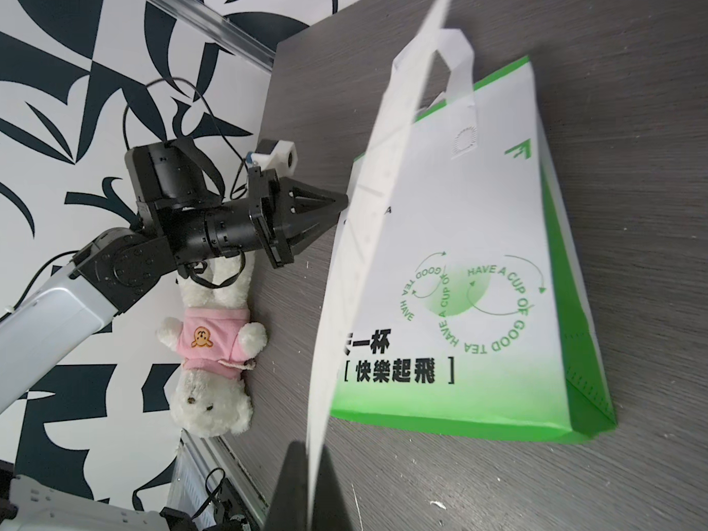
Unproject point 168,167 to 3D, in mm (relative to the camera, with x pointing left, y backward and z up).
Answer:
(186, -325, 91)

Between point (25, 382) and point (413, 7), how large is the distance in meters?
0.563

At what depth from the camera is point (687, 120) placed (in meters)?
0.251

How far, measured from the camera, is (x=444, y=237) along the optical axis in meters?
0.276

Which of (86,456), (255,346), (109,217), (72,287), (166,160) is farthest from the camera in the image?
(86,456)

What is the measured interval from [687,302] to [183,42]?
75.4 centimetres

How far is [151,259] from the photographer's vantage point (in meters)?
0.319

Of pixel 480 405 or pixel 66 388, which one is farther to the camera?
pixel 66 388

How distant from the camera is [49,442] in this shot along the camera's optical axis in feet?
1.887

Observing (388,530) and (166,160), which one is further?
(388,530)

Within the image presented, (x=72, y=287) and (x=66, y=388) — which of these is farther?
(x=66, y=388)

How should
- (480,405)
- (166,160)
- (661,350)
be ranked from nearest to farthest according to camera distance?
(480,405) → (661,350) → (166,160)

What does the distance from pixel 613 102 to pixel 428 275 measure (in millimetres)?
183

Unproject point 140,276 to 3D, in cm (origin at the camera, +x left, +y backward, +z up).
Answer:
(20.8, -31.5, -1.0)

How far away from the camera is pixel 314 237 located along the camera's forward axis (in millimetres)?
373

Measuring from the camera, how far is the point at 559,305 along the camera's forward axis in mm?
209

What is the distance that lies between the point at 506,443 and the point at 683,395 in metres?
0.118

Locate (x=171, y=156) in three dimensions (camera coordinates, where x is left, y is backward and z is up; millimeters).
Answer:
(182, -325, 102)

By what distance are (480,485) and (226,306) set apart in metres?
0.423

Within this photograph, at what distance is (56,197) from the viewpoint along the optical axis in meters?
0.519

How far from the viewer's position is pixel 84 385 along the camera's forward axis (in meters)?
0.596

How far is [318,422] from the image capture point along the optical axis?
8.9 cm

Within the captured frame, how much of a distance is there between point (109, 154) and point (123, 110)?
76mm
